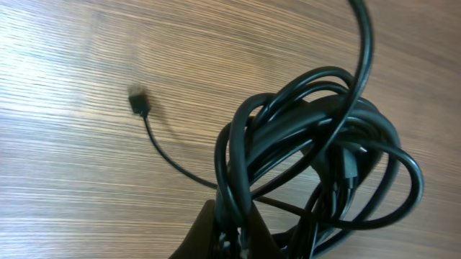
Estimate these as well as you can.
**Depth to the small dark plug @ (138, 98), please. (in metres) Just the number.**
0.212

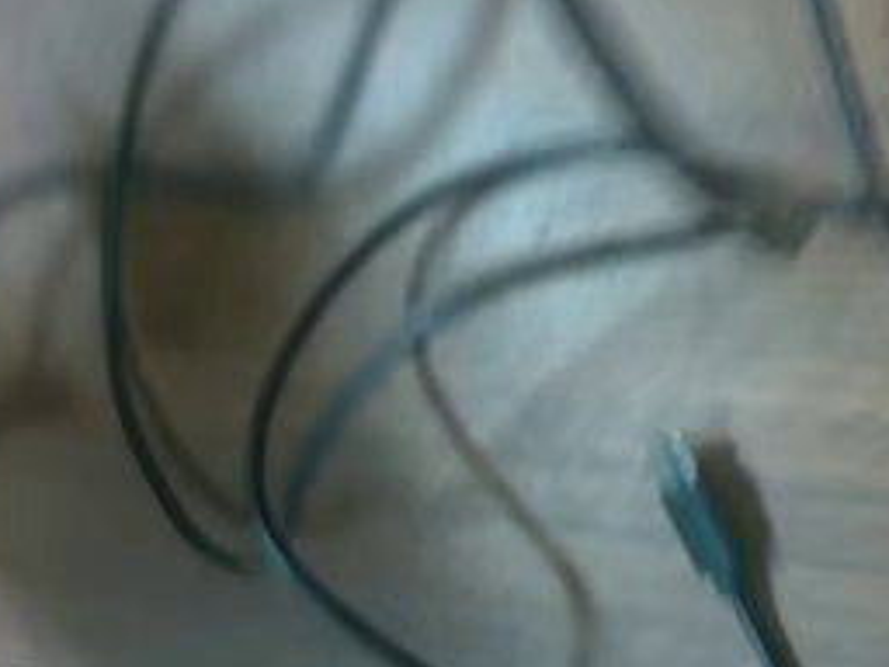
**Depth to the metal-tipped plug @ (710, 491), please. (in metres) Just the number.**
0.185

